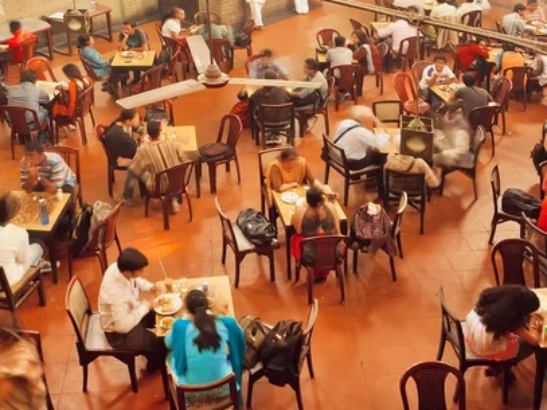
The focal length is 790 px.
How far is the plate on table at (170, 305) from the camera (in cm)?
613.3
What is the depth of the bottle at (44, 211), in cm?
723.4
